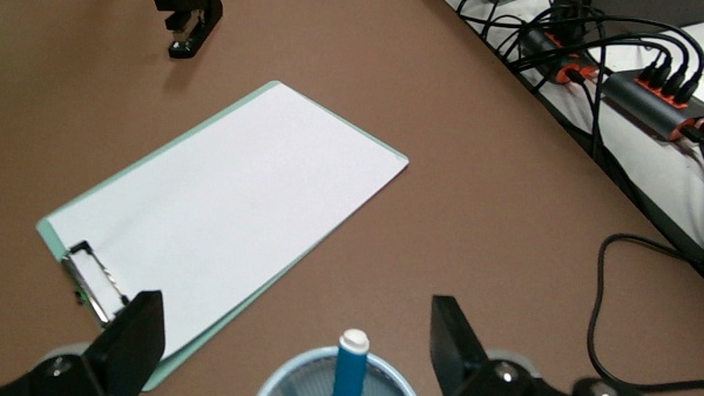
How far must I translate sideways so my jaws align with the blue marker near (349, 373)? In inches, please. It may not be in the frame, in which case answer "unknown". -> 0.8 right
